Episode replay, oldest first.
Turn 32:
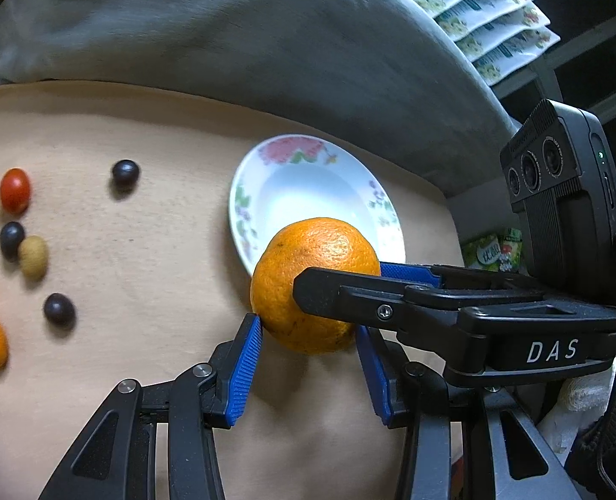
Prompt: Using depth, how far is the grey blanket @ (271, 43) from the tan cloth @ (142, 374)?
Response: 23.1 centimetres

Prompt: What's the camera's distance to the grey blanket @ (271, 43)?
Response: 14.1 centimetres

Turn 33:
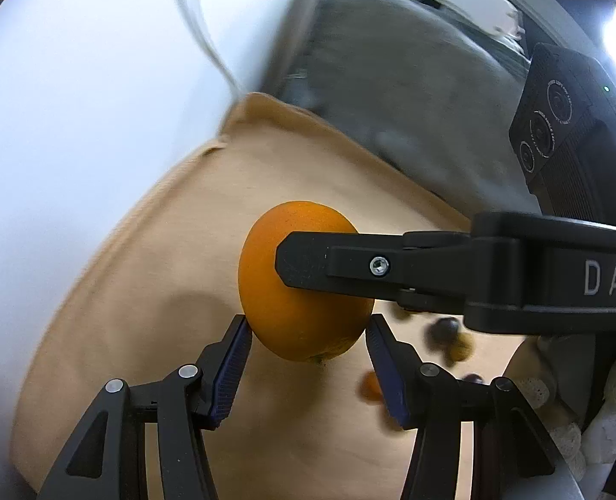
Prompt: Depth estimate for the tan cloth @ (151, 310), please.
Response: 14.5 centimetres

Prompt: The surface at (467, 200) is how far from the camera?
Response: 23.9 centimetres

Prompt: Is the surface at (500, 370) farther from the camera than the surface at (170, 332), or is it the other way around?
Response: The surface at (500, 370)

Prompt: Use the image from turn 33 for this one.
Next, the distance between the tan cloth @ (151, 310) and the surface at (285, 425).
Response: 11.3 centimetres

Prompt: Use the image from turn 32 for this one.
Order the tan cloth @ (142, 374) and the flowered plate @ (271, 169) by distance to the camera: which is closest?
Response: The tan cloth

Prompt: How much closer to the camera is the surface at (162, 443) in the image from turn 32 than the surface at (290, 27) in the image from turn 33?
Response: 6.8 centimetres

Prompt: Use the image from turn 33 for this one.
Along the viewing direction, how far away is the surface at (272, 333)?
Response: 10.0 centimetres

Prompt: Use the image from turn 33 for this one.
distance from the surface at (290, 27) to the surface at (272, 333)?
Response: 25.0 centimetres

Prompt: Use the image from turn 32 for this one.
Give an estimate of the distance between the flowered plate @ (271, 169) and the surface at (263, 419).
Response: 18.3 centimetres

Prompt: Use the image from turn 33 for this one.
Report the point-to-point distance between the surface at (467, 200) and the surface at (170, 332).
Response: 29.4 centimetres

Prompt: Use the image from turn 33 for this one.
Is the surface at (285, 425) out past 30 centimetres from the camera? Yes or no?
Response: No

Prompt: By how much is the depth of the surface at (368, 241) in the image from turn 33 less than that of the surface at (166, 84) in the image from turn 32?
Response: 8.0 centimetres

